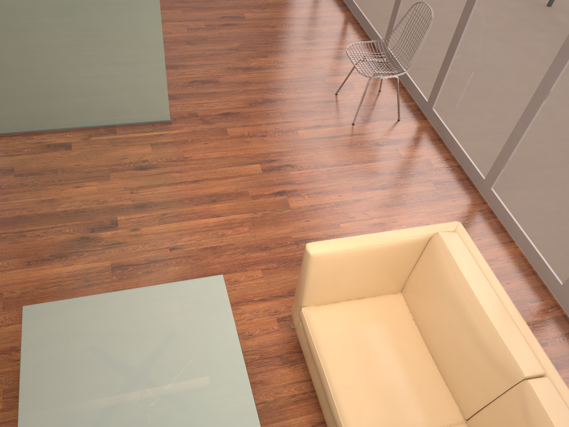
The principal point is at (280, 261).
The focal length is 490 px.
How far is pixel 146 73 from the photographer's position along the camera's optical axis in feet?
12.0

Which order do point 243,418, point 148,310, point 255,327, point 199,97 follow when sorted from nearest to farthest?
point 243,418 → point 148,310 → point 255,327 → point 199,97

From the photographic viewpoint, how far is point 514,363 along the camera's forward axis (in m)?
2.03

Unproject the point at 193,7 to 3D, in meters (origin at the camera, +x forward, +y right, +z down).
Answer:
(5.28, -0.94, -2.73)

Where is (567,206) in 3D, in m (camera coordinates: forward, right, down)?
(3.12, 1.82, -0.35)

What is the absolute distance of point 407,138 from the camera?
14.0ft

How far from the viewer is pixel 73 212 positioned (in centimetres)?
335

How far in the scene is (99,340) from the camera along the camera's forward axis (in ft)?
7.18

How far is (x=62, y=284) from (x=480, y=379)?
2.40 metres

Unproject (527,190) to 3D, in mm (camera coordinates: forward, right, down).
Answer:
(3426, 1720, -490)

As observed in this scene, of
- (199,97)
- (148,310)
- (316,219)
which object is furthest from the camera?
(199,97)

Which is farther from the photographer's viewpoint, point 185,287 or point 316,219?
point 316,219

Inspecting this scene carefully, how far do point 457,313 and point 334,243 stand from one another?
2.15 feet

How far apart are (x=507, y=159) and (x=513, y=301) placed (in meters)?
1.05

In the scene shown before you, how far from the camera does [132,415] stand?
200cm

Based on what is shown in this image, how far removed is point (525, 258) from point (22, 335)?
10.6 feet

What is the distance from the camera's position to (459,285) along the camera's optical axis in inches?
89.9

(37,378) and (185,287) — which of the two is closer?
(37,378)

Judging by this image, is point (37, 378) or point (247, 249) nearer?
point (37, 378)

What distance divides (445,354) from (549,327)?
1.25m

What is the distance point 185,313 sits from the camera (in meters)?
2.32

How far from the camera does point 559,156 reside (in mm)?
3115

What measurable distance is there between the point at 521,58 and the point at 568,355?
1975mm
